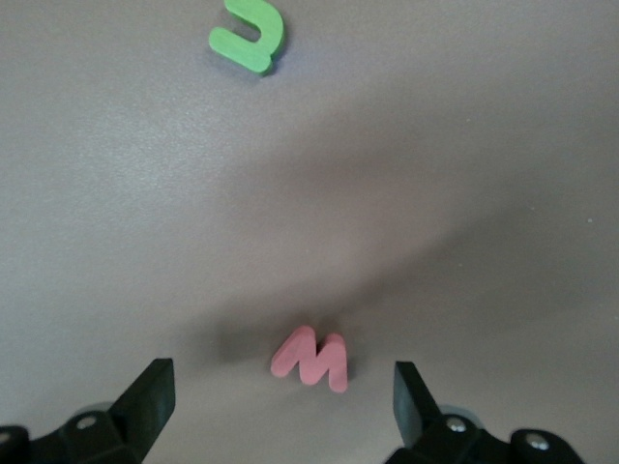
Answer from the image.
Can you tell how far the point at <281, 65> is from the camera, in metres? 0.147 m
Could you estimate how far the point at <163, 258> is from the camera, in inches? 6.5 in
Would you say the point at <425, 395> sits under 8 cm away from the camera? No
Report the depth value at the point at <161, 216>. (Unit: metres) 0.161 m
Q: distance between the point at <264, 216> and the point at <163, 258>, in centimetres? 4.9 cm
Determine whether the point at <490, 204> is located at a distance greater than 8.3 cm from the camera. Yes
